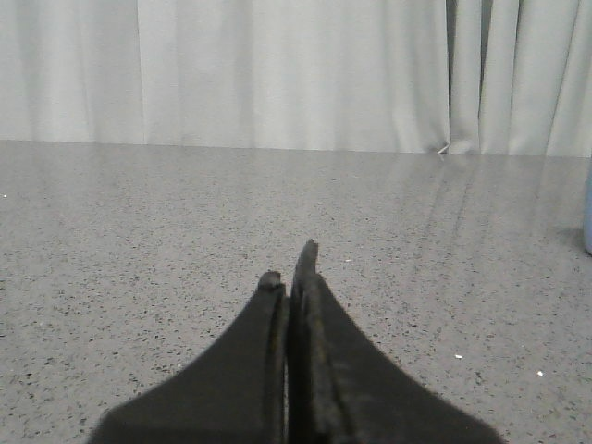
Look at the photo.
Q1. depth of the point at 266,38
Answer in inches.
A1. It's 29.0 in away.

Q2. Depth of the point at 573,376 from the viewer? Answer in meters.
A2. The depth is 0.254 m.

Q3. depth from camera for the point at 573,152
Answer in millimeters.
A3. I'd estimate 822 mm.

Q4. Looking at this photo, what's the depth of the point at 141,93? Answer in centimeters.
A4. Estimated at 75.1 cm.

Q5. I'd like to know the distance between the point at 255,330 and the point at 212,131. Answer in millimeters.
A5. Around 720 mm.

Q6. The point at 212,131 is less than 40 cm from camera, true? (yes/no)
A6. No.

